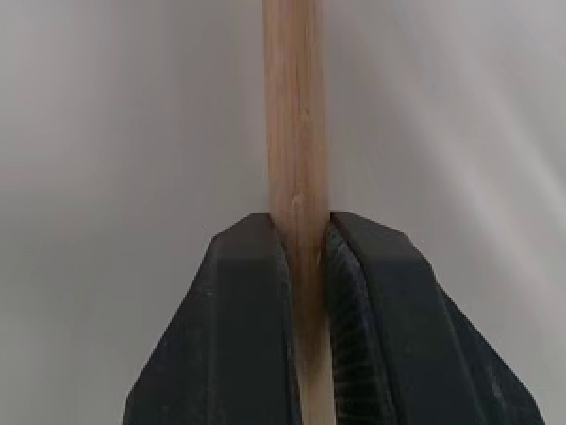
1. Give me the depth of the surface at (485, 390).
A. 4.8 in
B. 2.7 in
B
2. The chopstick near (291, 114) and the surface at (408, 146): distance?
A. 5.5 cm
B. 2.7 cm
B
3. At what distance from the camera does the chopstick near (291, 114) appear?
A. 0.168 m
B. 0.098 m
B
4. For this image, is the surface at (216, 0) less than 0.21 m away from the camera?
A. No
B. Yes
B
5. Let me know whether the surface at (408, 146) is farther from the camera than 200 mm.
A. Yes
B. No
B
